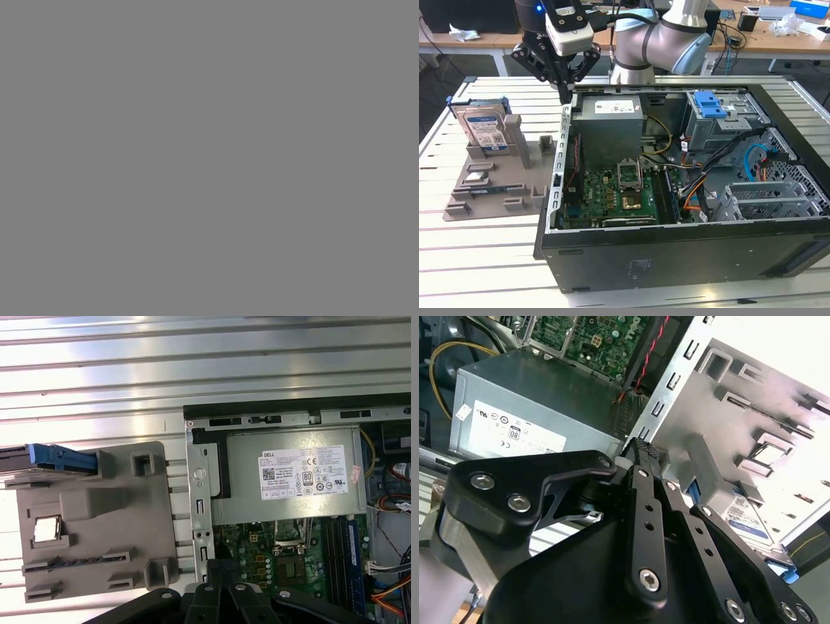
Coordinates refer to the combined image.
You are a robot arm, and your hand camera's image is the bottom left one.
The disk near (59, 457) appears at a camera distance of 9.6 inches.
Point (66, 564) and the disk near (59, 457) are 7.1 inches apart.
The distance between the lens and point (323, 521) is 14.1 inches.
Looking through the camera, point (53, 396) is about 14.9 inches away.
